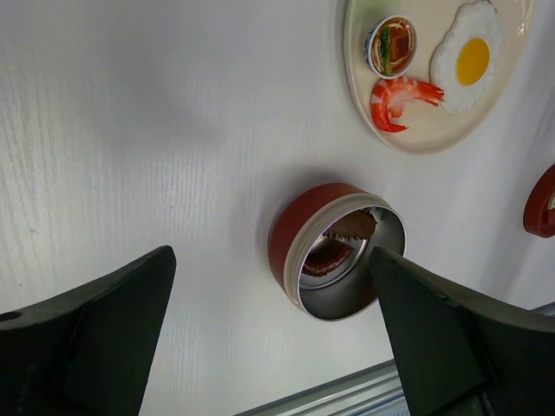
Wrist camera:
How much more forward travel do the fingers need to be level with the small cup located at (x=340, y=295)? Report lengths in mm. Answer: around 67 mm
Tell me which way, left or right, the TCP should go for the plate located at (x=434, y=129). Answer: right
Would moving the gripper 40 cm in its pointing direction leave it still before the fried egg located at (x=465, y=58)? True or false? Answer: false
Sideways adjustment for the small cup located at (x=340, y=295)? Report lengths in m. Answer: right by 0.061 m
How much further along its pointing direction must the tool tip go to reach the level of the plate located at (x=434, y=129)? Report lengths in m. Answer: around 0.189 m
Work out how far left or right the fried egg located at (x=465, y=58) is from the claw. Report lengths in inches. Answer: right by 6.5 in
